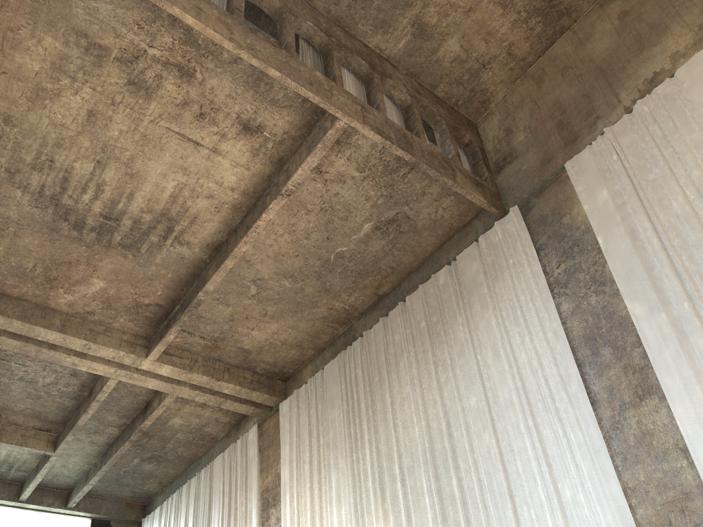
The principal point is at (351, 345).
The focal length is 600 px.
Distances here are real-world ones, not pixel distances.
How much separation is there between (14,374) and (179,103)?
28.3 ft

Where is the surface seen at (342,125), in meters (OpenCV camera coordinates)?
(-0.13, -3.26, 8.95)

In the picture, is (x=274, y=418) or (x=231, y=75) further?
(x=274, y=418)

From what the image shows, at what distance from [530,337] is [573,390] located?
1.20m

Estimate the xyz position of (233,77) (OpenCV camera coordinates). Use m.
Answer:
(-1.71, -3.90, 8.78)

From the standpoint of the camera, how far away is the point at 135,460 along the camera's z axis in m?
18.4

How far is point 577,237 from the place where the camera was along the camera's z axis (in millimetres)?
9268

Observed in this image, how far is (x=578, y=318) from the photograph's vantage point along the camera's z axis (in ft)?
28.8

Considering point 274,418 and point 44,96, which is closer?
point 44,96

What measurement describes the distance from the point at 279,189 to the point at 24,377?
8666mm

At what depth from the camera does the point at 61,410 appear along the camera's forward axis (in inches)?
619

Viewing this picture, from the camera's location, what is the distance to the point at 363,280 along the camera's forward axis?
12599mm

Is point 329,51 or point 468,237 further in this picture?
point 468,237

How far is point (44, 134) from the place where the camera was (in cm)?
927

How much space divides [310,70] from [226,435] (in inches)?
445

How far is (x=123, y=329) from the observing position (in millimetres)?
13241

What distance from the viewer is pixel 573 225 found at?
9.40 metres

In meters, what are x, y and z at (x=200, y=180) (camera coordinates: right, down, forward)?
(-2.56, -2.78, 10.21)

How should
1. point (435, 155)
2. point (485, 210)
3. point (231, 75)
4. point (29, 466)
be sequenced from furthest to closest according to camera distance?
1. point (29, 466)
2. point (485, 210)
3. point (435, 155)
4. point (231, 75)

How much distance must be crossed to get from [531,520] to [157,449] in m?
12.7

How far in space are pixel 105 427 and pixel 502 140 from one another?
12.5 m

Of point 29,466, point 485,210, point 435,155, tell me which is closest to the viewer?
point 435,155

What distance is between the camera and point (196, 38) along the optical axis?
8.28 metres
